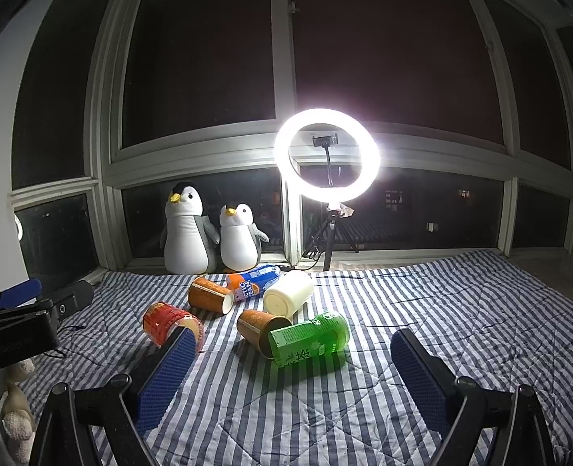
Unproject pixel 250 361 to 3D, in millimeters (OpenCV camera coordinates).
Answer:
(-61, 213, 369)

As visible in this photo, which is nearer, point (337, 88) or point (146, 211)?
point (337, 88)

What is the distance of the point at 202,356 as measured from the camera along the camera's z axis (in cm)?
37.8

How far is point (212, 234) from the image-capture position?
30.06 inches

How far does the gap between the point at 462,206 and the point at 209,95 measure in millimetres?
1018

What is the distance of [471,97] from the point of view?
661mm

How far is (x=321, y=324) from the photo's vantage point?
0.37 metres

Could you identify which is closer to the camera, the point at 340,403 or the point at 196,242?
the point at 340,403

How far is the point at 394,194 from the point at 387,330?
0.54 m

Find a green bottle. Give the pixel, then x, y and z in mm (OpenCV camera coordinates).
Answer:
[310, 337], at (36, 158, 349)

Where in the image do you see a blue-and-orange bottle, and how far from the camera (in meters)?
[252, 283], 0.569 meters

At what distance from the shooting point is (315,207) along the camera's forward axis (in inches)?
31.94

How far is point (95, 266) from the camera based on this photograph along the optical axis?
80.2 centimetres

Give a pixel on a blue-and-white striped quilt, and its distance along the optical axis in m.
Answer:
(431, 301), 0.496 m

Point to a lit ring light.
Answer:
(326, 155)

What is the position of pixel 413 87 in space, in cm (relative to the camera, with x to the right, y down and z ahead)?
(44.3, -53.3, 68.4)

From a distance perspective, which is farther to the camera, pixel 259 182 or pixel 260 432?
pixel 259 182

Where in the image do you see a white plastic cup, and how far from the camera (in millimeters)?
(287,293), 473 millimeters

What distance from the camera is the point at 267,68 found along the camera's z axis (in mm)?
693

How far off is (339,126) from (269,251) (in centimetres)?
50.6

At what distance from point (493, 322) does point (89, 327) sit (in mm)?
948

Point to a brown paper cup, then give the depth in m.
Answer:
(258, 326), 0.369 m

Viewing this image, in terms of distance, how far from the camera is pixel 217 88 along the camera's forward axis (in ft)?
2.36
